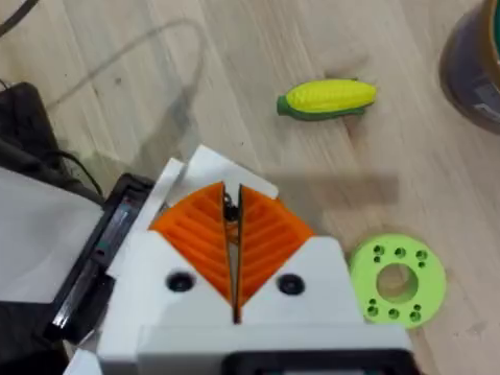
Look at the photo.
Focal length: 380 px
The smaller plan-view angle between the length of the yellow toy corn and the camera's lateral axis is 1°.
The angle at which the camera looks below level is 86°.
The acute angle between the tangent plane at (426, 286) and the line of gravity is 89°.
